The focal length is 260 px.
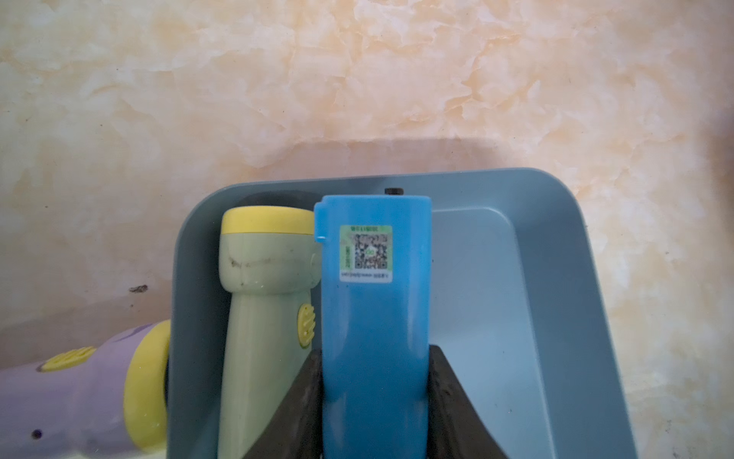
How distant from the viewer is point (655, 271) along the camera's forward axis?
6.43 inches

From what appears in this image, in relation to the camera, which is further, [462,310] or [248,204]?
[462,310]

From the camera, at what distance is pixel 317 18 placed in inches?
6.58

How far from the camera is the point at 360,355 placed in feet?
0.22

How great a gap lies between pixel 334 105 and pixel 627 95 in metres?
0.21

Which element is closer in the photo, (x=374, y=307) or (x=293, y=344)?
(x=374, y=307)

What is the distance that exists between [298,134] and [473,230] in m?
0.12

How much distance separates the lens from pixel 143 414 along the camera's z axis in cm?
8.6

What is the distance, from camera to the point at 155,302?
5.07 inches

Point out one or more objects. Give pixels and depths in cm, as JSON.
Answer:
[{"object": "lilac flashlight", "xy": [79, 397], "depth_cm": 8.9}, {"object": "pale green flashlight", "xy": [262, 337], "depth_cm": 9.7}, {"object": "blue flashlight", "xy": [375, 318], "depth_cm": 6.8}, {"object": "slate-blue tray", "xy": [556, 318], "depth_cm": 13.9}]

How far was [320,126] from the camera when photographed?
15.4cm

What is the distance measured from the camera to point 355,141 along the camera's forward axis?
0.509ft

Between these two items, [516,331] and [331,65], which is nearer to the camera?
[516,331]

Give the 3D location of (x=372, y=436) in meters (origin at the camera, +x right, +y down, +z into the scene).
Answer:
(0.001, 0.052, 0.066)

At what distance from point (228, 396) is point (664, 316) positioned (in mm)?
245

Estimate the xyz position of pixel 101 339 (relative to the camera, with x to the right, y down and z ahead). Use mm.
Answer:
(-129, 54, 124)

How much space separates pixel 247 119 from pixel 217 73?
33 millimetres

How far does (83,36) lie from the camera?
5.85 inches
